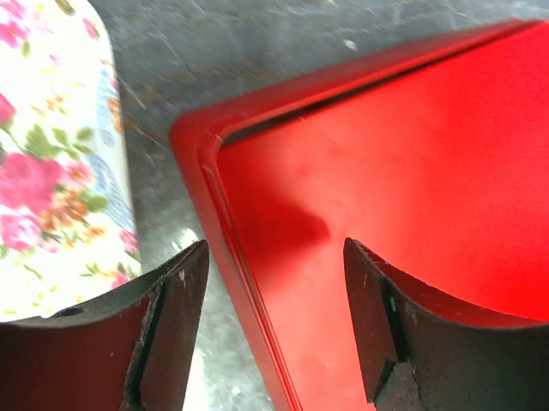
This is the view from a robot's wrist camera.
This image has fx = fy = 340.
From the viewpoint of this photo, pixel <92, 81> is 137 millimetres away.
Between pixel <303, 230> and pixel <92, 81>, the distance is 107 millimetres.
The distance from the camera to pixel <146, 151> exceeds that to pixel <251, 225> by 30 millimetres.
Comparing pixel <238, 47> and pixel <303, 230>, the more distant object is pixel <238, 47>.
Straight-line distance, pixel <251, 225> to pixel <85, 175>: 80 millimetres.
